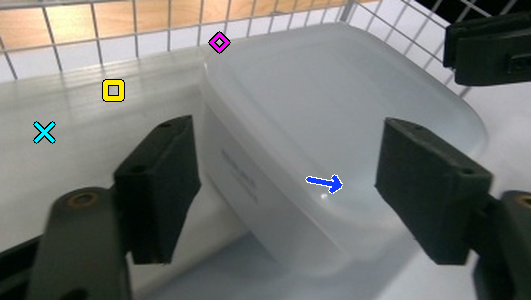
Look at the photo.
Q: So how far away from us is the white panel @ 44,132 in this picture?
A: approx. 17.3 cm
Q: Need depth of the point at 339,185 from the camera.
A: approx. 11.4 cm
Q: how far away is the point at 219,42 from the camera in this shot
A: approx. 27.2 cm
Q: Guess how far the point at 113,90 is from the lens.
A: approx. 20.5 cm
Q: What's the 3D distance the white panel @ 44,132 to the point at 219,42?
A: approx. 15.2 cm
